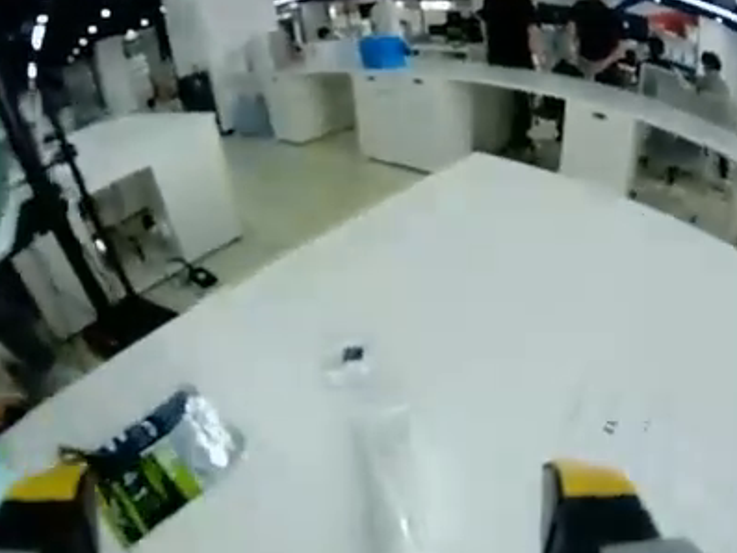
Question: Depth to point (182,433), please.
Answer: 0.32 m

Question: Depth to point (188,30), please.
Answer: 3.43 m

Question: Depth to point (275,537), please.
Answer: 0.24 m

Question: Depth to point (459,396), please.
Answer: 0.35 m

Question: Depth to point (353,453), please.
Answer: 0.31 m

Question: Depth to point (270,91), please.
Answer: 3.30 m

